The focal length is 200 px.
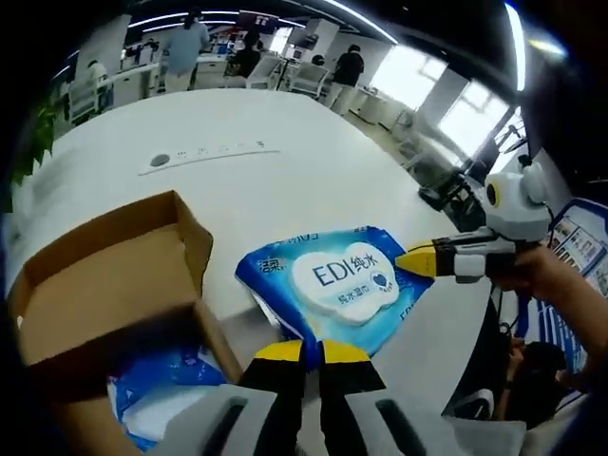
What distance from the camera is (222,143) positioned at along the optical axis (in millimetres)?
340

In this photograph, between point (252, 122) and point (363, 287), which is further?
point (252, 122)

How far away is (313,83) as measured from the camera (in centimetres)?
218.7

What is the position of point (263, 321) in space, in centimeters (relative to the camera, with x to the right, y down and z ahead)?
(-5.2, 7.6, 19.2)

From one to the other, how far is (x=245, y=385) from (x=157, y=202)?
21.5cm

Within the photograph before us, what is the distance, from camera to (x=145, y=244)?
0.152 meters

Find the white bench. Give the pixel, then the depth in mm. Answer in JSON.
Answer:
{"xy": [237, 190], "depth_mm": 281}

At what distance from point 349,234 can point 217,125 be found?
1.406 ft

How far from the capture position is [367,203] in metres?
0.380

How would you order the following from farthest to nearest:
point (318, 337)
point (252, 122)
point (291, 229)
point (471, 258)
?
1. point (252, 122)
2. point (291, 229)
3. point (471, 258)
4. point (318, 337)

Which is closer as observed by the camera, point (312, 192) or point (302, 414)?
point (302, 414)

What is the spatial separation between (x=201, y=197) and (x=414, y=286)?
29.6cm

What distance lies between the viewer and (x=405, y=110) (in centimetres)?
323.5

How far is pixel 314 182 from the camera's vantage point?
35.7 centimetres

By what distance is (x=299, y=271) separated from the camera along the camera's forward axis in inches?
5.51

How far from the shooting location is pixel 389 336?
0.138 meters

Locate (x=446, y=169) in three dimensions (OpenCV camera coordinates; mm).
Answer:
(1217, -715, 1432)

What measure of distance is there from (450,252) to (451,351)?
0.743ft
